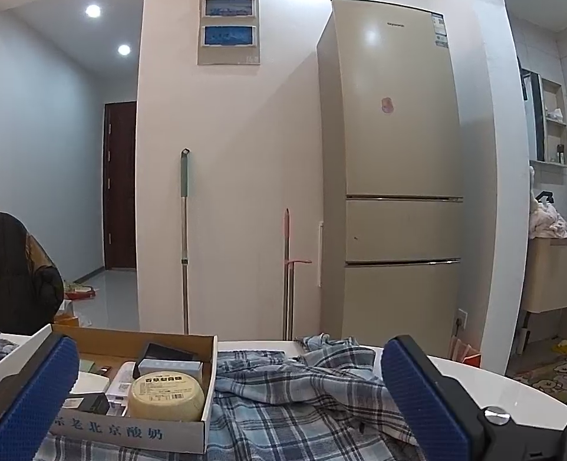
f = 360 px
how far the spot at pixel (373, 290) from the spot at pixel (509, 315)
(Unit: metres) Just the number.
0.846
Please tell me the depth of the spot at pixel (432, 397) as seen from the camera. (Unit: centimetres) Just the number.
8.1
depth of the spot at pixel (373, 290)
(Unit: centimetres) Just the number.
137.4
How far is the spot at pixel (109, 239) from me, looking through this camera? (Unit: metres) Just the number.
4.240
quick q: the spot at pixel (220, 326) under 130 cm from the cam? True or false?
False
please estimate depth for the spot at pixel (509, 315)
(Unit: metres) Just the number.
1.542
